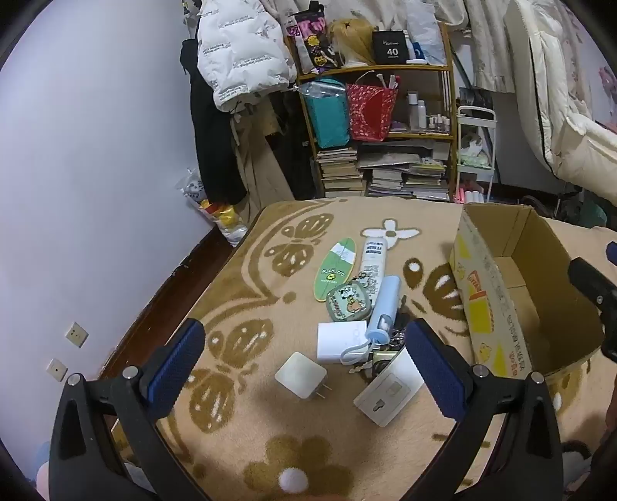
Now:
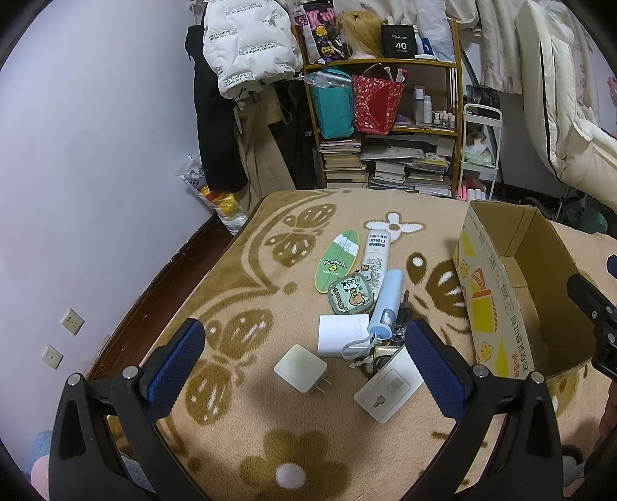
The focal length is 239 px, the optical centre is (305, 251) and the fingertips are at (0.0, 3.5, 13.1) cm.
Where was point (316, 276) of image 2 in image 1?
[314, 285]
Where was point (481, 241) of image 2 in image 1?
[475, 243]
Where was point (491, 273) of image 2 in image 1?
[486, 274]
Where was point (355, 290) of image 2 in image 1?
[352, 297]
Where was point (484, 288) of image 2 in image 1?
[480, 290]
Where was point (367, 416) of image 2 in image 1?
[367, 420]
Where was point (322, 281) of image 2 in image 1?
[321, 290]
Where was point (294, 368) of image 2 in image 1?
[294, 375]
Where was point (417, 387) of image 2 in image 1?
[416, 390]
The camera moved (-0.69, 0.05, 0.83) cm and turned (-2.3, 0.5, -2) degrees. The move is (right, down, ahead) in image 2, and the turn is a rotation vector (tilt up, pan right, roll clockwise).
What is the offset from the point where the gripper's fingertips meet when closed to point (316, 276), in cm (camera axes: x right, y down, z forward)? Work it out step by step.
In image 1: (314, 285)
Lens distortion: small
Without the rotation = (314, 285) rotated by (2.3, -0.5, 2) degrees = (311, 276)
Parallax in x = 311 - 316 = -5 px, too small to triangulate
Estimated depth: about 37.0 cm
Right of the camera = (x - centre x) * depth / focal length = (316 - 305) * 37.0 / 239 = 1.7 cm
Down from the camera = (y - centre y) * depth / focal length = (276 - 251) * 37.0 / 239 = 3.9 cm
Offset = (right, down, depth) - fingertips = (1.7, 3.9, 37.0) - (0.0, 3.5, 13.1) = (1.7, 0.4, 23.9) cm
If I closed now, would that point be between the fingertips? no
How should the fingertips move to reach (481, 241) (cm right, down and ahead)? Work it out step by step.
In image 1: (475, 243)
Lens distortion: too large to triangulate
Estimated depth: about 23.1 cm
Right of the camera: about 21.4 cm
Down from the camera: about -1.3 cm
Offset = (right, down, depth) - fingertips = (21.4, -1.3, 23.1) - (0.0, 3.5, 13.1) = (21.4, -4.8, 10.0) cm
If I closed now, would that point be between the fingertips? no
